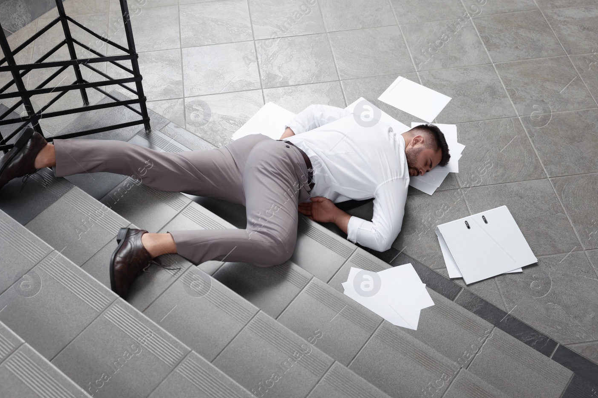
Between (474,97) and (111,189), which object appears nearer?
(111,189)

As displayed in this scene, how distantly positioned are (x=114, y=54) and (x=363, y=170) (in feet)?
6.28

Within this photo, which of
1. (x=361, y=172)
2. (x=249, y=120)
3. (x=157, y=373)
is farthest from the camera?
(x=249, y=120)

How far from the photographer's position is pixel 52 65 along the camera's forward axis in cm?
213

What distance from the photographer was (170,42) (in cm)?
340

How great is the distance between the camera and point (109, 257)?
2.02 metres

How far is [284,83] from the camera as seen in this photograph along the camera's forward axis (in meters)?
3.24

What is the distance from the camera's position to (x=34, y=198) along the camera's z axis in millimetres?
2164

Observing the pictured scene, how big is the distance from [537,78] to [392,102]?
100 cm

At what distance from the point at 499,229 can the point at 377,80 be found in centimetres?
121

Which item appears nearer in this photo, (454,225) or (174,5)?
(454,225)

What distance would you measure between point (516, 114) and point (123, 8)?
91.8 inches

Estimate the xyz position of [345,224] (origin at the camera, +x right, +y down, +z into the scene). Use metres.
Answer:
(0.23, 0.12, 2.49)

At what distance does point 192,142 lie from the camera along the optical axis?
2925mm

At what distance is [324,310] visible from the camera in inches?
82.8

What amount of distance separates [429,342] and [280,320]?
0.68 meters

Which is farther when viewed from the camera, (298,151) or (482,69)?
(482,69)

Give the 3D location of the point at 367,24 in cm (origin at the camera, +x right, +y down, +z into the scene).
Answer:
(48, -121, 358)

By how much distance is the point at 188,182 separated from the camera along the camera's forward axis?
7.61ft

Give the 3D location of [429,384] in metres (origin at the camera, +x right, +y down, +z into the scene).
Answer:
(0.49, 0.70, 1.95)

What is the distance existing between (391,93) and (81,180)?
1.89 m

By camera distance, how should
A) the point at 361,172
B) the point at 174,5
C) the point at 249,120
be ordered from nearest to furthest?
the point at 361,172, the point at 249,120, the point at 174,5

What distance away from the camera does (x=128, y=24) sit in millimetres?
2281
